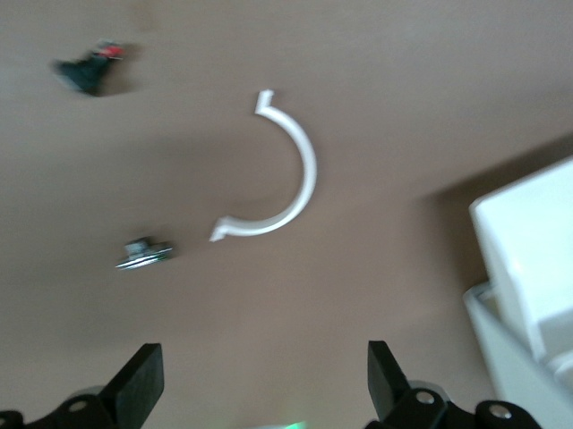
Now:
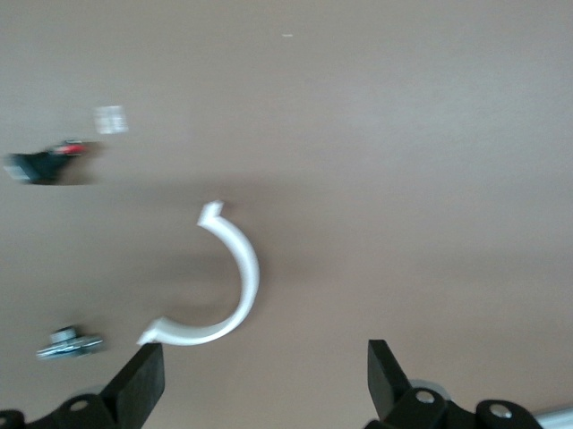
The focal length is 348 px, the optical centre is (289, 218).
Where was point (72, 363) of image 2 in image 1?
[149, 271]
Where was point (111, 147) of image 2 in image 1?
[149, 47]
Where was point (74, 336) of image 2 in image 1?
[147, 246]
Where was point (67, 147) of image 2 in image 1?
[108, 50]
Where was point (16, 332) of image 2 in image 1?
[90, 252]
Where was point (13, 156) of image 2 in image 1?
[60, 66]
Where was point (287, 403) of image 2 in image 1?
[350, 276]
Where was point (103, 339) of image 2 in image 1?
[173, 245]
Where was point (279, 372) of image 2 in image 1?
[341, 249]
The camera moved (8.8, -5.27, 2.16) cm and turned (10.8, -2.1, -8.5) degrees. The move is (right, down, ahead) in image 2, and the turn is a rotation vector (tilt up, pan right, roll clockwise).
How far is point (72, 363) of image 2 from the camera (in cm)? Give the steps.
Same point in image 1: (149, 271)
Lens distortion: small
Without the rotation = (149, 271) rotated by (-10.8, 2.1, 8.5) degrees = (147, 318)
Parallax in x = 147 - 72 = 75 px
Pixels from centre = 147 - 289 = -142 px
Depth = (focal length × move right - pixels from centre × move ahead) / parallax = (348 × 8.8 - (-142) × 2.16) / 75 = (3062.4 - (-306.72)) / 75 = 3369.12 / 75 = 44.9 cm
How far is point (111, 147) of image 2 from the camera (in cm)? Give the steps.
Same point in image 1: (149, 47)
Lens distortion: small
Without the rotation = (149, 47) rotated by (-10.8, 2.1, 8.5) degrees = (193, 108)
Parallax in x = 193 - 111 = 82 px
Pixels from centre = 193 - 289 = -96 px
Depth = (focal length × move right - pixels from centre × move ahead) / parallax = (348 × 8.8 - (-96) × 2.16) / 82 = (3062.4 - (-207.36)) / 82 = 3269.76 / 82 = 39.9 cm
